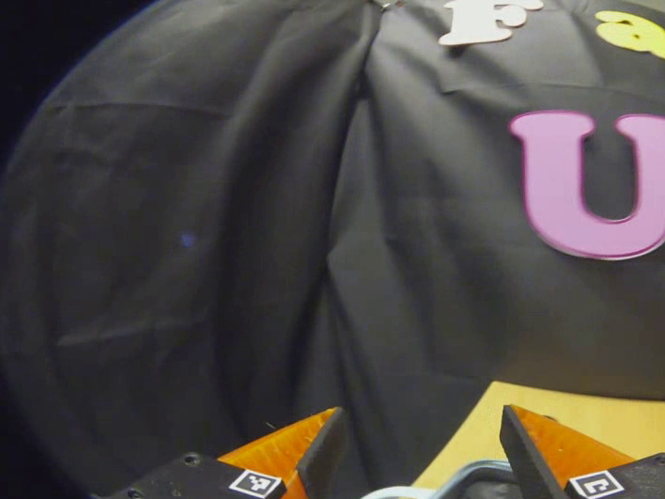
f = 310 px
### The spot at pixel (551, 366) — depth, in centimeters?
approximately 42.5 centimeters

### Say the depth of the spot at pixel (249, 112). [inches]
approximately 21.9 inches

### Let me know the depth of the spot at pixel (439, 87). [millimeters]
approximately 549 millimeters

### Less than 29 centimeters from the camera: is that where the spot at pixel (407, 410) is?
no

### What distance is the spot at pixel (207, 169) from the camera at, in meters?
approximately 0.520 meters

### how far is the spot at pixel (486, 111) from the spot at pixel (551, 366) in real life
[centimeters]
approximately 60.1 centimeters

